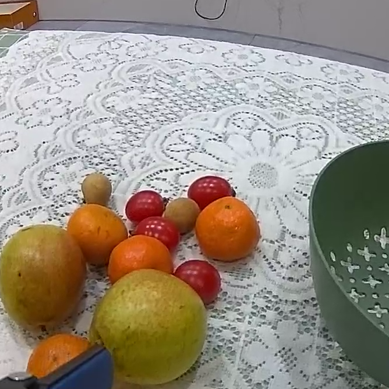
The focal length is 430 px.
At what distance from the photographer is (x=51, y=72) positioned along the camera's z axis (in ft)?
1.875

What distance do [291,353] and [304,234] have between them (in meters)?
0.108

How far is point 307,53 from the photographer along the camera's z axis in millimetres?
1632

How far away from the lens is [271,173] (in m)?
0.392

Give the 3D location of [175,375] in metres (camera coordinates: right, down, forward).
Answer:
(-0.012, 0.098, 0.223)

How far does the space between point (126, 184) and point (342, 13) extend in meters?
1.514

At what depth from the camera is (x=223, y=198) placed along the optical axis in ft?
1.031

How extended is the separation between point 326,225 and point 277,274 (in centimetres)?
5.1

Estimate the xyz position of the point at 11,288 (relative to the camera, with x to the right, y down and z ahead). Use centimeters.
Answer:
(-11.2, 5.3, 24.3)

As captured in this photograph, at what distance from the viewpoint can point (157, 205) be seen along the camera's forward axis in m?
0.333

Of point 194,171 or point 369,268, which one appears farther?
point 194,171

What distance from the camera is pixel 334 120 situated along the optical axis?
469 millimetres

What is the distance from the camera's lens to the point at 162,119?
0.466 meters

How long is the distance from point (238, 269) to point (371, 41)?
160.0cm

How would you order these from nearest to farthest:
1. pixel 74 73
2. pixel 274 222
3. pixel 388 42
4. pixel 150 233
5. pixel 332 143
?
pixel 150 233
pixel 274 222
pixel 332 143
pixel 74 73
pixel 388 42

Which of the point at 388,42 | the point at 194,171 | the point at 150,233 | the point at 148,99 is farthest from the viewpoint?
the point at 388,42

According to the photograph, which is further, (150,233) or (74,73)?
(74,73)

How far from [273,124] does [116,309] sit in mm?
302

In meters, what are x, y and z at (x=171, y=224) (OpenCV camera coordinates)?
(-0.017, 0.022, 0.316)

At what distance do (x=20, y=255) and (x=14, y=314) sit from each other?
37 mm

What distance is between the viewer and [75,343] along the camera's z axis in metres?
0.231

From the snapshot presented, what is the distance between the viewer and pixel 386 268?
12.22 inches

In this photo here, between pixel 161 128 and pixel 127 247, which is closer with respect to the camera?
pixel 127 247
